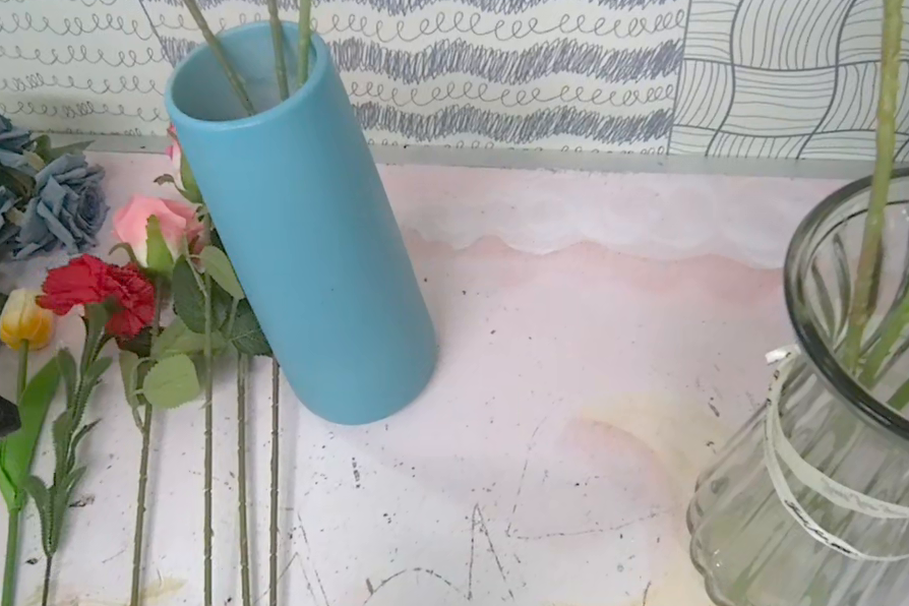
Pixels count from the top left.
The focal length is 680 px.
Question: Is the pink flower near column 157, row 251 closer to the image's left edge than to its right edge?
Answer: Yes.

Question: Moving the blue vase away from the photo's centre by pulling: which side is the puller on, left or right?
Answer: Left.

Question: If the blue vase were pushed a little toward the right edge of the frame, would it get farther from the centre?
Answer: No.

Question: If depth keying removed only the more distant of the pink flower near column 157, row 251 and the blue vase, would the blue vase disappear from the picture?
Answer: No.

